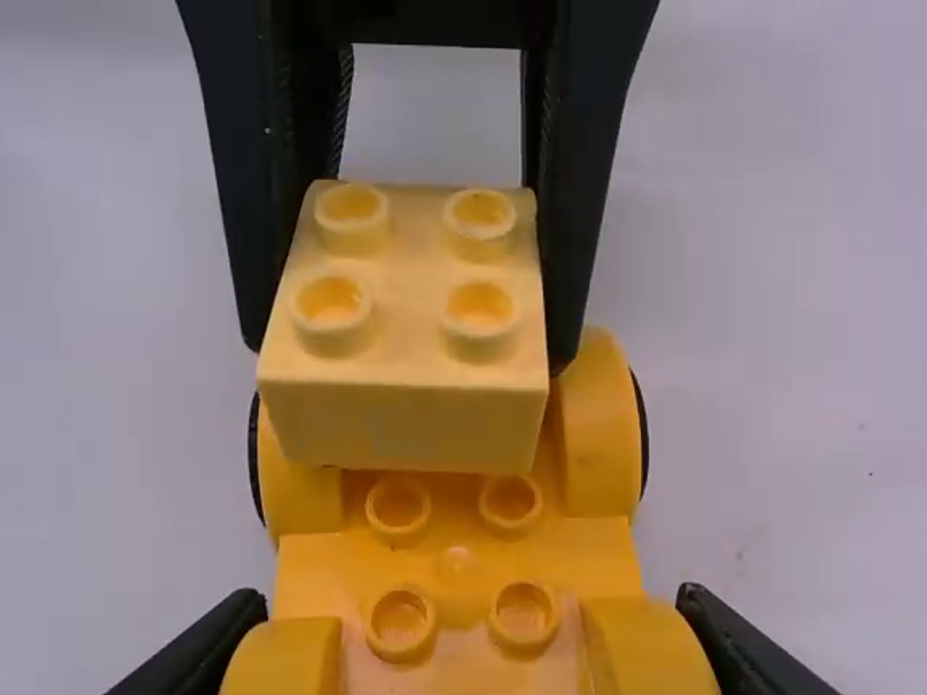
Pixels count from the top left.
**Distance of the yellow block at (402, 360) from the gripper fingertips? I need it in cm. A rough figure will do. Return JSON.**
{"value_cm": 5}

